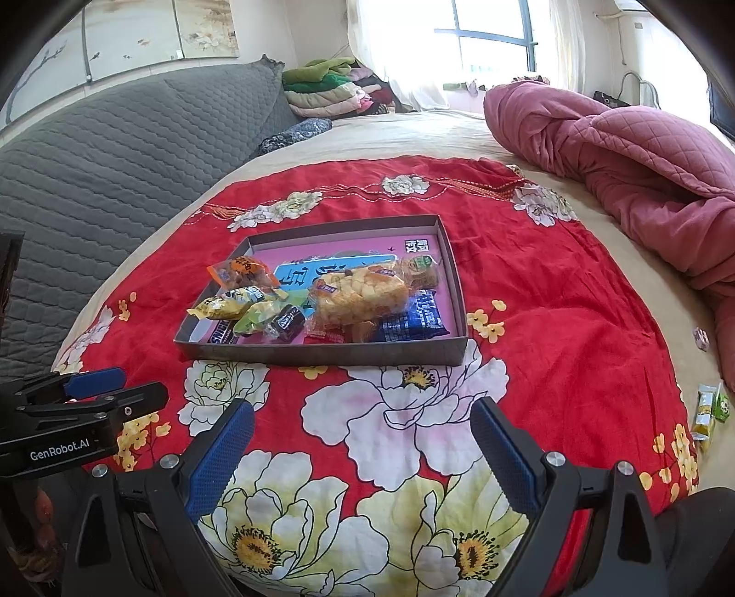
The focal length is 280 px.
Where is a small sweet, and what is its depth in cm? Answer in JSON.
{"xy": [422, 322], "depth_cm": 23.3}
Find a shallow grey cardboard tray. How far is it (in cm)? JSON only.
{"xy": [437, 351], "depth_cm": 22.2}
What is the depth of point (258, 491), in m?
0.17
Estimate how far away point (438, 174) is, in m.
0.52
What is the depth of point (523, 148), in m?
0.55
